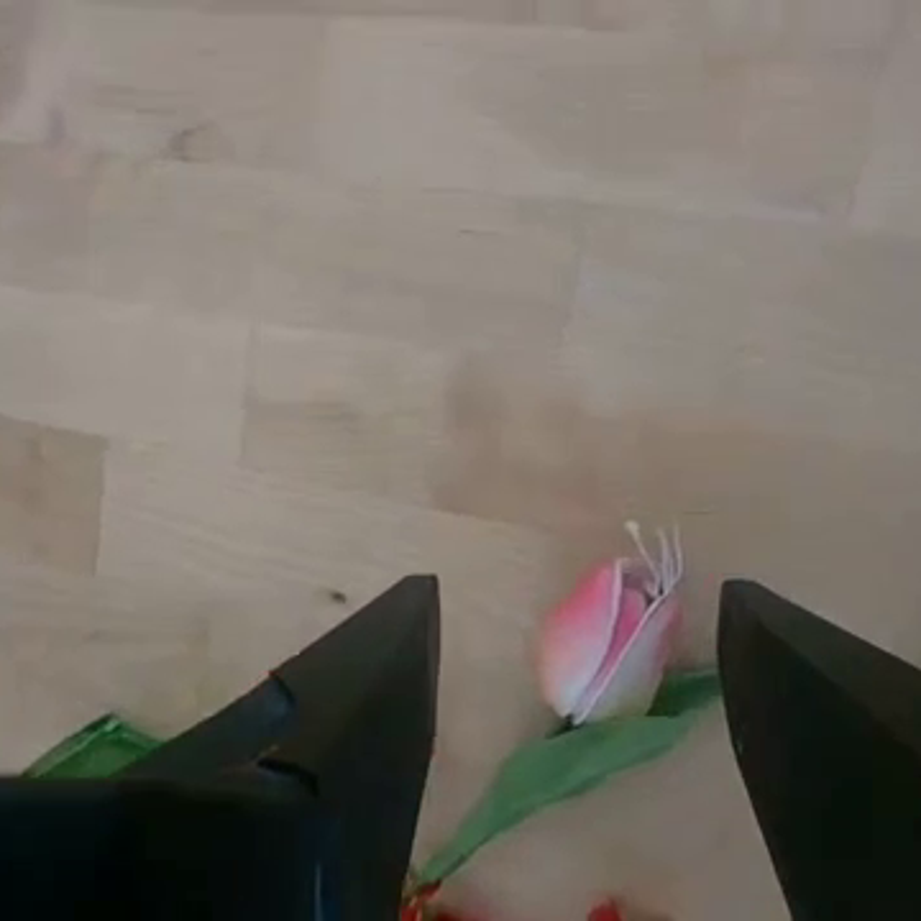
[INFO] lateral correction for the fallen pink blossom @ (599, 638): 1.4 cm right
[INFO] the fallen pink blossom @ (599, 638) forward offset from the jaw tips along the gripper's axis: 8.9 cm
